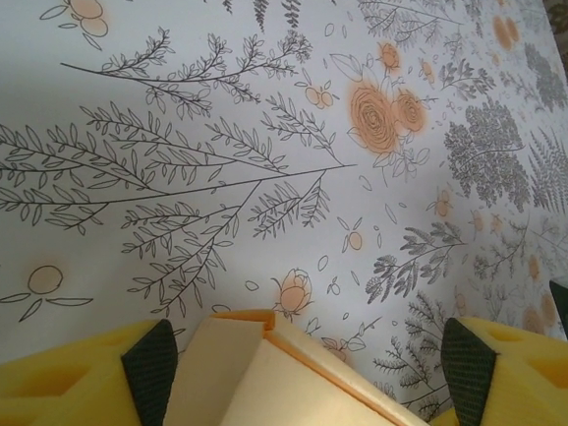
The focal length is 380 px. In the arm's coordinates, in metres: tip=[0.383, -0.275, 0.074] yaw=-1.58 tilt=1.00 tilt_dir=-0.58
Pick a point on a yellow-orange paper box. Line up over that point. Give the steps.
Yellow-orange paper box: at (253, 373)
Spot straight below the gripper: (272, 336)
Gap right in the picture ≈ -0.005 m
Gap up in the picture ≈ -0.009 m
Picture right, in the arm's axes = (cos(yaw), sin(yaw)) = (cos(-1.58), sin(-1.58)) = (-0.009, -1.000)
Picture up, in the arm's axes = (-sin(yaw), cos(yaw)) = (1.000, -0.009)
Move = gap right · picture right + gap up · picture up = -0.005 · (-0.009, -1.000) + (-0.009) · (1.000, -0.009) = (-0.009, 0.005) m
New position = tip + move = (0.383, -0.275) + (-0.009, 0.005) = (0.374, -0.270) m
Distance to move = √((-0.009)² + 0.005²) = 0.010 m
Lined up before moving (within 0.02 m)? 0.010 < 0.02, so yes
